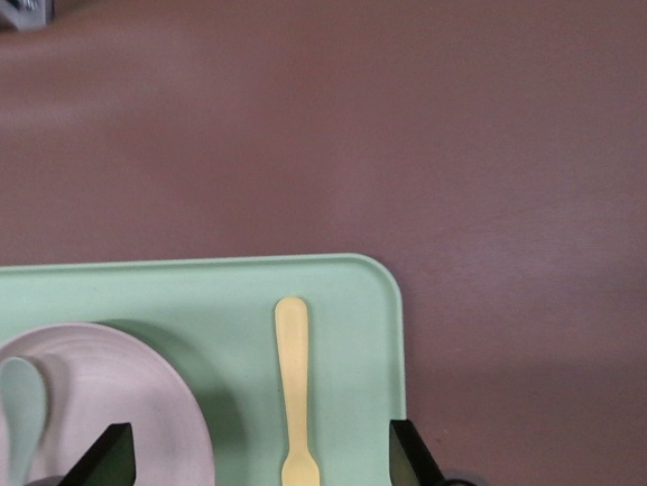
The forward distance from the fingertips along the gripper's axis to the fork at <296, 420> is 12.7 centimetres.
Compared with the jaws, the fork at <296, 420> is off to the right.
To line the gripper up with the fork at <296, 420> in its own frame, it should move 1.6 centimetres right and 5.8 centimetres down.
